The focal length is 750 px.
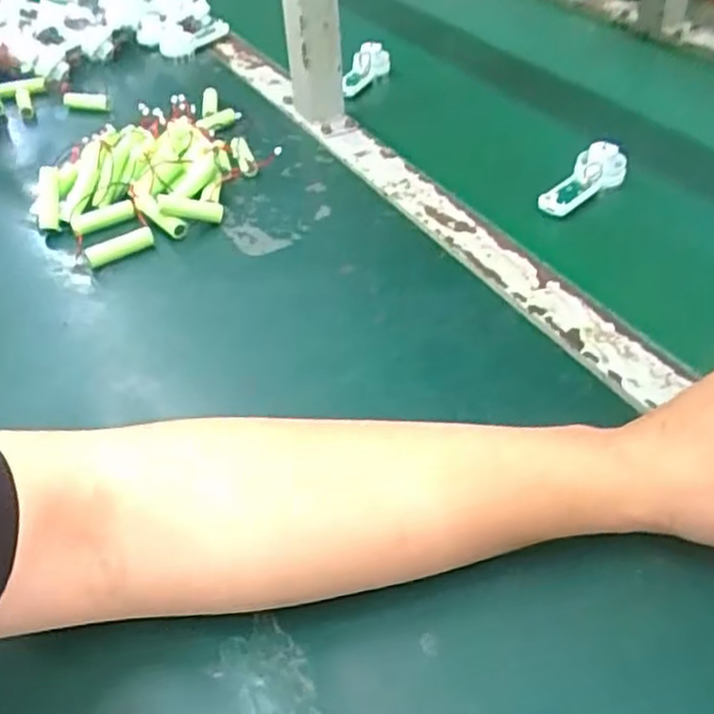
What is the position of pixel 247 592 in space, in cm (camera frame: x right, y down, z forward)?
(-4.7, 10.1, 32.3)

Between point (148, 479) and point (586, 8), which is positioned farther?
point (586, 8)

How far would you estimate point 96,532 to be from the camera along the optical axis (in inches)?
11.74

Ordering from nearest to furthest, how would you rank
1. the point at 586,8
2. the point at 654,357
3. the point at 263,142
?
the point at 654,357
the point at 263,142
the point at 586,8

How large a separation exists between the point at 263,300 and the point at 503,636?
0.282 metres

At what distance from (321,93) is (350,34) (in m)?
0.453

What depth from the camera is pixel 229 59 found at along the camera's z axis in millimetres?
864

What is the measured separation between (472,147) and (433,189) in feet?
0.717

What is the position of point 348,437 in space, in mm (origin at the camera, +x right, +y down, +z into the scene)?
(-4, 37, 346)

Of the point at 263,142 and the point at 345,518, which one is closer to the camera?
the point at 345,518

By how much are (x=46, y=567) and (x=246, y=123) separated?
50.9 cm

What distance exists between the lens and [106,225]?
58.3cm

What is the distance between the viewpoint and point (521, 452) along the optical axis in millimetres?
338

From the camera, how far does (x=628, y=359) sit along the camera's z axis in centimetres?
45.7

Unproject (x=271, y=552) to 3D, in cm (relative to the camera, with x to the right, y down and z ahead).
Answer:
(-3.6, 8.3, 31.8)

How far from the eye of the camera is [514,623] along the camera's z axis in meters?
0.327

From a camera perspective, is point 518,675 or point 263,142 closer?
point 518,675

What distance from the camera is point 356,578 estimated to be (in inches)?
13.06

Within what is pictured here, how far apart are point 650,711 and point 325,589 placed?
139mm

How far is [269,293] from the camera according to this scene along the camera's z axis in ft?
1.722

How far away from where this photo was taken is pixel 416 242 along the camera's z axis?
561 millimetres

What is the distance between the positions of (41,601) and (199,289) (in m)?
0.280

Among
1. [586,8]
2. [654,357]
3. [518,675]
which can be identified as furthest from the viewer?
[586,8]
